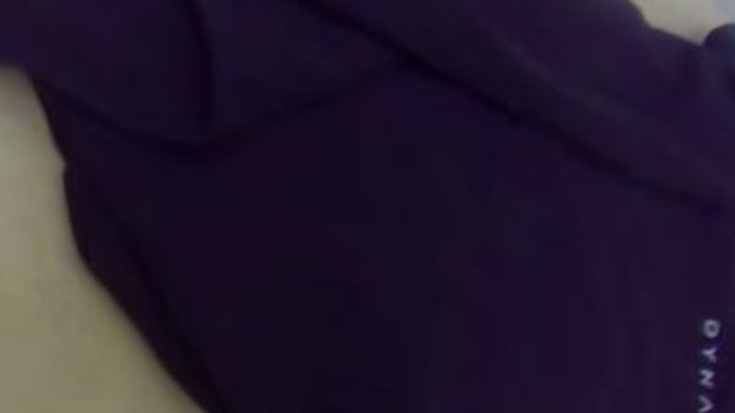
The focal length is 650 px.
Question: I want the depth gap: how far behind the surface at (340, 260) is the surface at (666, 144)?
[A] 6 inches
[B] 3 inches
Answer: A

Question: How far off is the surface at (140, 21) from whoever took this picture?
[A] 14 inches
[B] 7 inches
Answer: B

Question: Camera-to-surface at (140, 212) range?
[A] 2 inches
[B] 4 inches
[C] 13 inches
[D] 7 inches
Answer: D

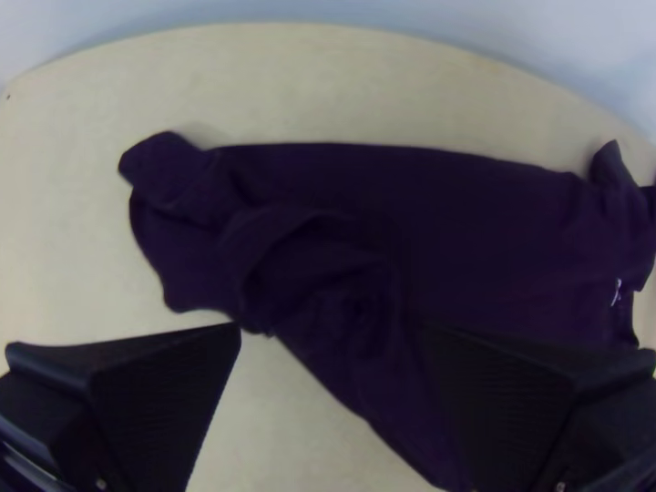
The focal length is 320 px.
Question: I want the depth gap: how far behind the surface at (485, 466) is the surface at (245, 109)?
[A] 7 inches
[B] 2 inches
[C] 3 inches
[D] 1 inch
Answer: A

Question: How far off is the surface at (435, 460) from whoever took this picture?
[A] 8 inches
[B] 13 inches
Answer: A

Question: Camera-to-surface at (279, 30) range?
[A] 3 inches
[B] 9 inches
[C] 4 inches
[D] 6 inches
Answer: B

